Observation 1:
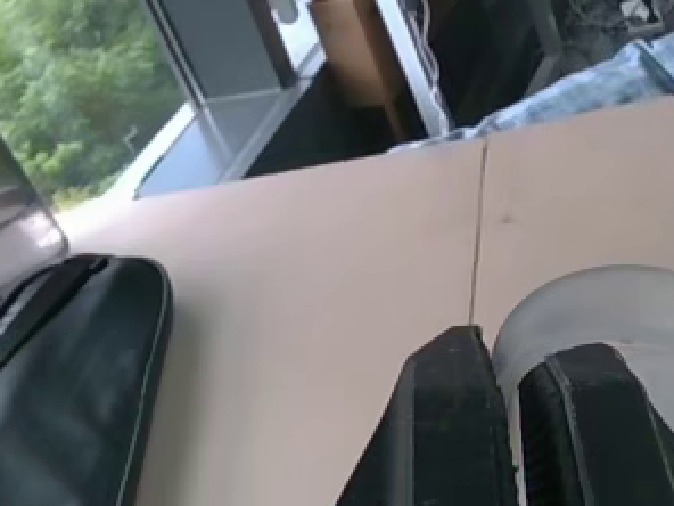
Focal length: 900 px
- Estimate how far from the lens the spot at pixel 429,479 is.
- 6.9 cm.
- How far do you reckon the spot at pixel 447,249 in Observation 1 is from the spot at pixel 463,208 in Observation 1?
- 3.4 cm.
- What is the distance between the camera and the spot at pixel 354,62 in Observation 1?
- 126.0 cm.
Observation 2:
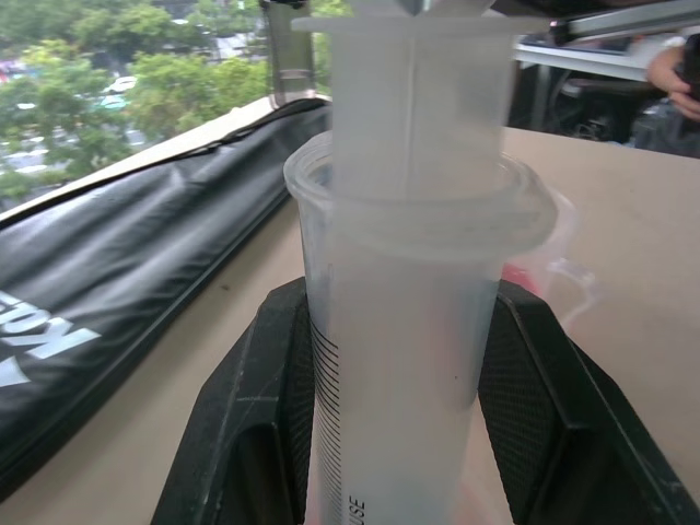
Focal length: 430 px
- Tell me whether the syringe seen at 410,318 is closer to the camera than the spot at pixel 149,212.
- Yep.
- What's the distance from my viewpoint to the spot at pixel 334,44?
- 6.5 cm.
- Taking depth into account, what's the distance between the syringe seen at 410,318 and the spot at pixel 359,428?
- 2.9 cm.
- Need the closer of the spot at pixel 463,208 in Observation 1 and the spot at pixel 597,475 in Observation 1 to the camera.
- The spot at pixel 597,475 in Observation 1.
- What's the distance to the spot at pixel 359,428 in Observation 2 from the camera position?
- 8.6 cm.
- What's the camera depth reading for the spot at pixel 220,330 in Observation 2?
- 27.8 cm.
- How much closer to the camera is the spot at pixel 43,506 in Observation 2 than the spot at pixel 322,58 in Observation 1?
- 106.1 cm.
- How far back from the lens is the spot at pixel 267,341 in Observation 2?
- 7.1 cm.
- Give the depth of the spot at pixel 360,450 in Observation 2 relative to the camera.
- 8.9 cm.
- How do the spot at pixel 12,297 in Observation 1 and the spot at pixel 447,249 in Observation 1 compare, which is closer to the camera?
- The spot at pixel 447,249 in Observation 1.
